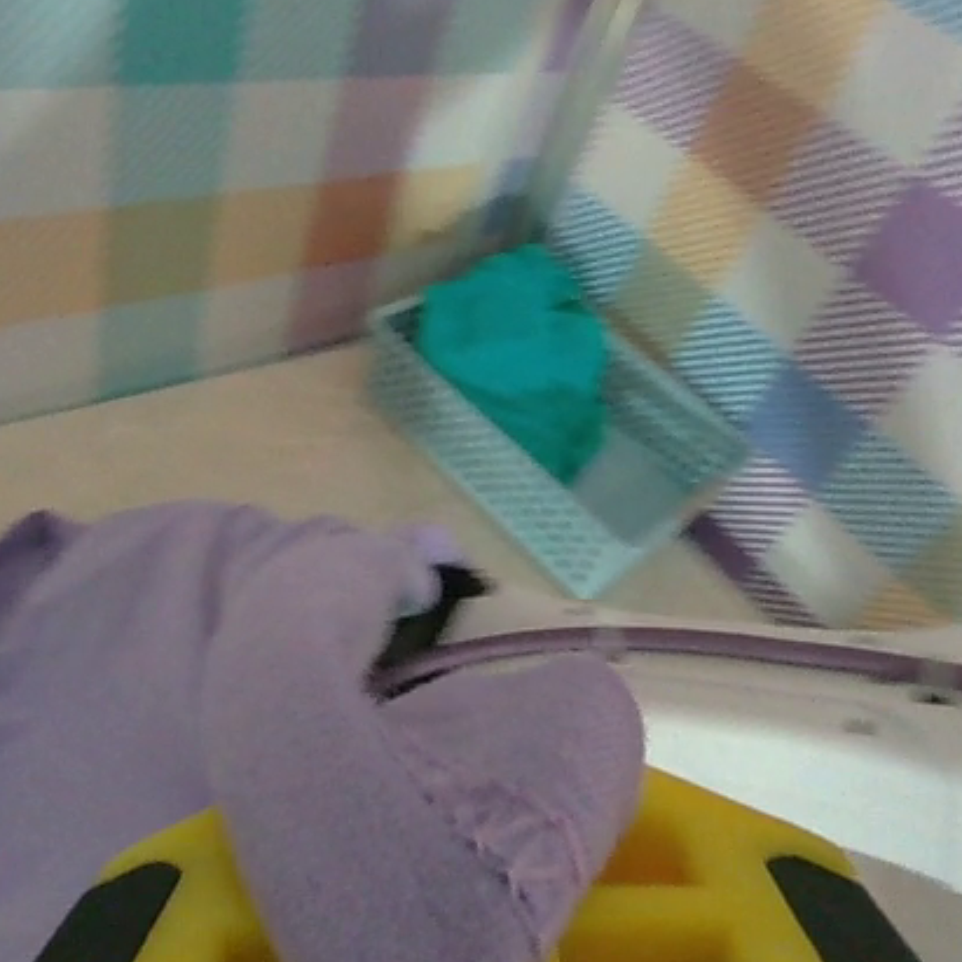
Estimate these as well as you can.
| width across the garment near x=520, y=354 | 178 mm. |
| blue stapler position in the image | Not in the image. |
